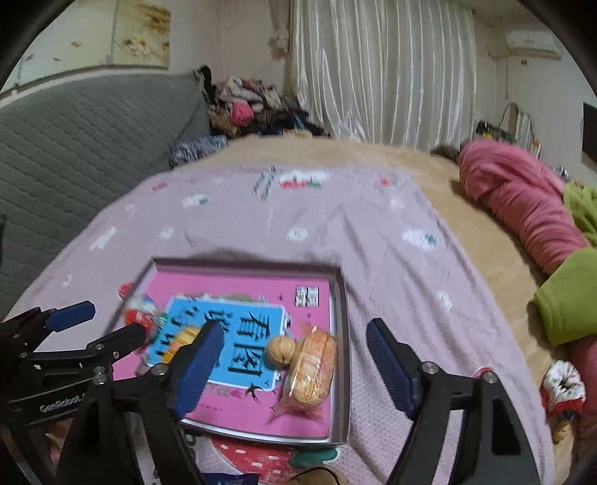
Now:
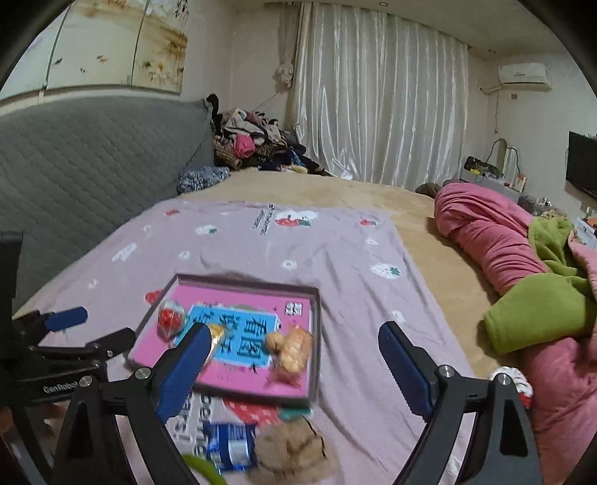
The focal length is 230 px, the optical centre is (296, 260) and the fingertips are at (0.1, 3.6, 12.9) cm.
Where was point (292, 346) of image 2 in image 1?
[309, 361]
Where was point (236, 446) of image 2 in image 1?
out of view
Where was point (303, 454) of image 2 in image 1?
out of view
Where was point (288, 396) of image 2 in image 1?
[304, 436]
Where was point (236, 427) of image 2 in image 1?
[232, 476]
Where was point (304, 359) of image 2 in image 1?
[327, 379]
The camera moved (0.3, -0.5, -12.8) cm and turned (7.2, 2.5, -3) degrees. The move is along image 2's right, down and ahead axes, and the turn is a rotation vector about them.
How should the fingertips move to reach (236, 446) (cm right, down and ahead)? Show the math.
In image 1: out of view, so can't triangulate
Depth by eye ≈ 18.6 cm
Right of the camera ≈ -6.6 cm
Down from the camera ≈ 20.7 cm
From the fingertips = (right, down, depth) − fingertips = (-6.6, 20.7, 18.6) − (0.1, 3.6, 12.9) = (-6.7, 17.1, 5.7) cm
Between the fingers? no
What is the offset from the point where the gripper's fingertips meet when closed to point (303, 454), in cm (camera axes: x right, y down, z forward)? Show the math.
In image 1: out of view, so can't triangulate
Depth by eye ≈ 16.6 cm
Right of the camera ≈ 0.7 cm
Down from the camera ≈ 19.1 cm
From the fingertips = (right, down, depth) − fingertips = (0.7, 19.1, 16.6) − (0.1, 3.6, 12.9) = (0.6, 15.5, 3.7) cm
Between the fingers? no
